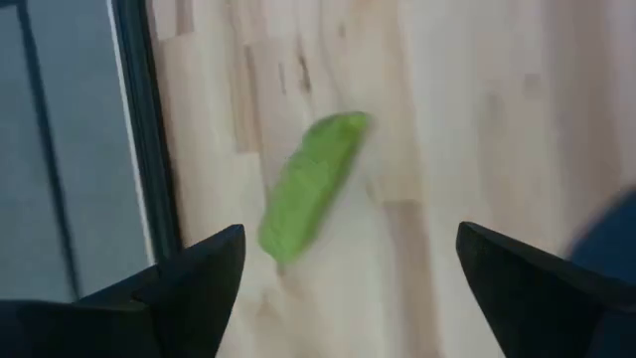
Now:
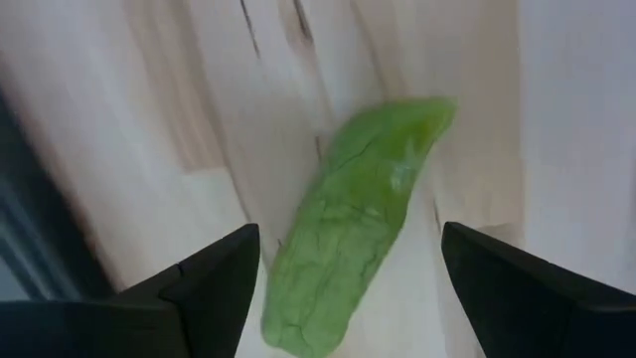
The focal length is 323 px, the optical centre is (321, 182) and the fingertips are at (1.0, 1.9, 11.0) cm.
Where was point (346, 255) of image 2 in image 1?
[304, 185]
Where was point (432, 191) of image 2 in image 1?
[369, 177]
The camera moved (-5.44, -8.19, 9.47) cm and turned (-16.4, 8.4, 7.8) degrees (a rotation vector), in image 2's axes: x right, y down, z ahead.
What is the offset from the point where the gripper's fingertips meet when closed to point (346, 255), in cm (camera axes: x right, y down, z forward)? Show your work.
Same point in image 1: (304, 185)
Lens distortion: small
Corrected for the turn = (304, 185) rotated by (16.4, -8.4, -7.8) degrees = (248, 95)
Shift in y = 95 - 255 = -160 px
Pixels from centre = 95 - 182 = -87 px
Depth = (focal length * move down - pixels from centre * move ahead) / shift = (323 * (-8.19) - (-87) * 9.47) / (-160) = (-2645.37 - (-823.89)) / (-160) = -1821.48 / (-160) = 11.4 cm
Right of the camera = (x - centre x) * depth / focal length = (346 - 321) * 11.4 / 323 = 0.9 cm
Down from the camera = (y - centre y) * depth / focal length = (255 - 182) * 11.4 / 323 = 2.6 cm
Offset = (right, down, depth) - fingertips = (0.9, 2.6, 11.4) - (1.0, 1.9, 11.0) = (-0.1, 0.7, 0.4) cm
Between the fingers? yes
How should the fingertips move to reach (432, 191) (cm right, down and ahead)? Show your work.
Same point in image 1: (369, 177)
Lens distortion: small
Corrected for the turn = (369, 177) rotated by (16.4, -8.4, -7.8) degrees = (315, 79)
Shift in x = 315 - 432 = -117 px
Pixels from centre = 315 - 321 = -6 px
Depth = (focal length * move right - pixels from centre * move ahead) / shift = (323 * (-5.44) - (-6) * 9.47) / (-117) = (-1757.12 - (-56.82)) / (-117) = -1700.3 / (-117) = 14.5 cm
Right of the camera = (x - centre x) * depth / focal length = (432 - 321) * 14.5 / 323 = 5.0 cm
Down from the camera = (y - centre y) * depth / focal length = (191 - 182) * 14.5 / 323 = 0.4 cm
Offset = (right, down, depth) - fingertips = (5.0, 0.4, 14.5) - (1.0, 1.9, 11.0) = (4.0, -1.5, 3.5) cm
Between the fingers? no
